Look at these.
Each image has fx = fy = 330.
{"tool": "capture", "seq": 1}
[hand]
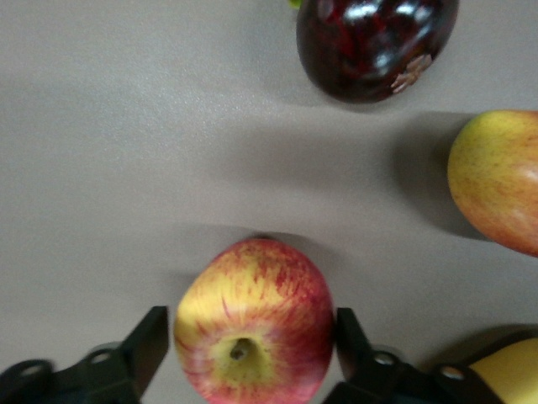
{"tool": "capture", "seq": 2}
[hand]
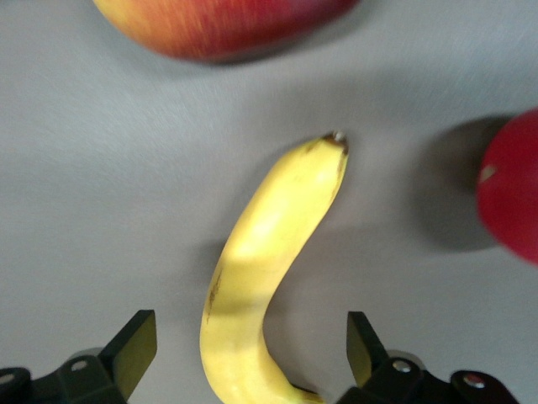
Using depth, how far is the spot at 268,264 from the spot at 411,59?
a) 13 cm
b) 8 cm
a

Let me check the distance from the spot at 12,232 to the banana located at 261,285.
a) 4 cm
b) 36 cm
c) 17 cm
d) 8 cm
c

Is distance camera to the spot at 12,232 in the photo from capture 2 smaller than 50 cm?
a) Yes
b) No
a

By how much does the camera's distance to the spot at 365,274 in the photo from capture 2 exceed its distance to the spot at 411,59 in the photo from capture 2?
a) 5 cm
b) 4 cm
b

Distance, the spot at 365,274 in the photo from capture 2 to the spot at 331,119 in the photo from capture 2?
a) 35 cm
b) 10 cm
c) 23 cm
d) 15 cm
b

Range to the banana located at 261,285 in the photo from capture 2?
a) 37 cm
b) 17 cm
b

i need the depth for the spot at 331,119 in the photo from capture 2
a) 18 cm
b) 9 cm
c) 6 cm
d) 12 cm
a

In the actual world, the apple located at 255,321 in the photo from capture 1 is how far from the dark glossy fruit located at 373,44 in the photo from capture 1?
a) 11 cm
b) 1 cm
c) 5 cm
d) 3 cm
a

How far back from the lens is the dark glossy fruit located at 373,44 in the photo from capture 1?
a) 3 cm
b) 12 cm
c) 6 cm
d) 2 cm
b

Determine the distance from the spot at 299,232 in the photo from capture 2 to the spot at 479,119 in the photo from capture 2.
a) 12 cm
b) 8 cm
a

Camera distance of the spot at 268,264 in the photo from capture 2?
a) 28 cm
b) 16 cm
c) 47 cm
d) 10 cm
b

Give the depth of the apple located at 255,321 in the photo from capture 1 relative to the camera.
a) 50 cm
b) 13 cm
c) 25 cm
b

